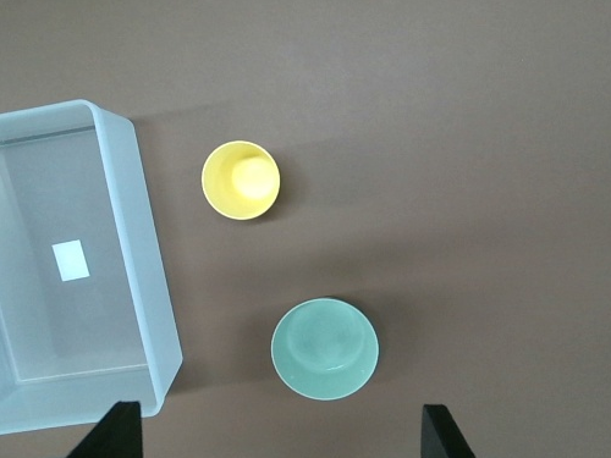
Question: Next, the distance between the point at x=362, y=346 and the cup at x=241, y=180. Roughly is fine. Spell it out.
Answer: Twenty-three centimetres

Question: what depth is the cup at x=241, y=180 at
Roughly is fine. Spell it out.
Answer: Fifty-three centimetres

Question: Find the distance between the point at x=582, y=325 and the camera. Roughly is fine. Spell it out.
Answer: Fifty-four centimetres

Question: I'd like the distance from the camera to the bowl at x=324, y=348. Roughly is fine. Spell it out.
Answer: Fifty-five centimetres

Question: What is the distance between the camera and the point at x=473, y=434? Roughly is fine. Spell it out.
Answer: Fifty-seven centimetres

